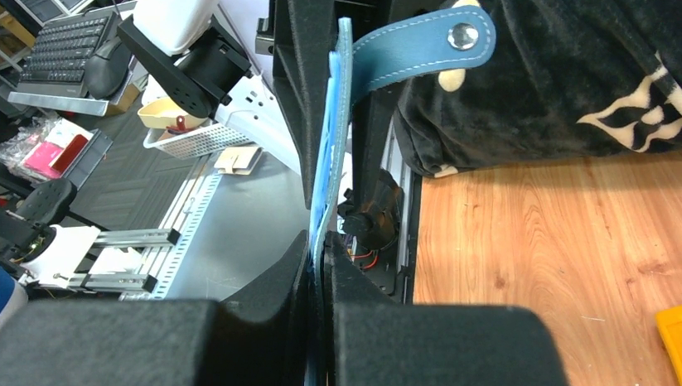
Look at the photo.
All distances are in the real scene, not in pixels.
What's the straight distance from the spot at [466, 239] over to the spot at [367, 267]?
153mm
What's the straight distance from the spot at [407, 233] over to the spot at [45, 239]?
787mm
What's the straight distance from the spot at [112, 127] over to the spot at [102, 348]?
4202mm
